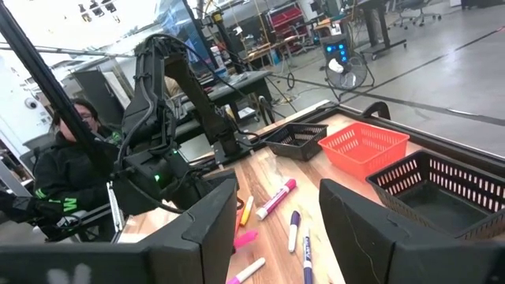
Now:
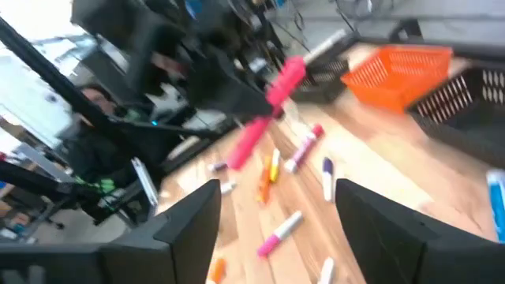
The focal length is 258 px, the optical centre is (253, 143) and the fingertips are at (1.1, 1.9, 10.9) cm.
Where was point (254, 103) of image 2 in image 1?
[238, 151]
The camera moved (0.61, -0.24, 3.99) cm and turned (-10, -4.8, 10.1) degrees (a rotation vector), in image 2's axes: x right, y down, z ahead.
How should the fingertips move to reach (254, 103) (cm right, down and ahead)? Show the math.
Match in image 1: (238, 151)
Lens distortion: small
With the camera's turn undone = (238, 151) rotated by (10, 4.8, -10.1) degrees = (257, 107)
Shift in y = 107 − 103 = 4 px, too small to triangulate
Depth ≈ 23.5 cm
Right of the camera = (x − centre x) × depth / focal length = (254 − 253) × 23.5 / 258 = 0.1 cm
Down from the camera = (y − centre y) × depth / focal length = (103 − 143) × 23.5 / 258 = -3.6 cm
Offset = (right, down, depth) − fingertips = (0.1, -3.6, 23.5) − (1.1, 1.9, 10.9) = (-1.0, -5.5, 12.6) cm
Between the fingers? no
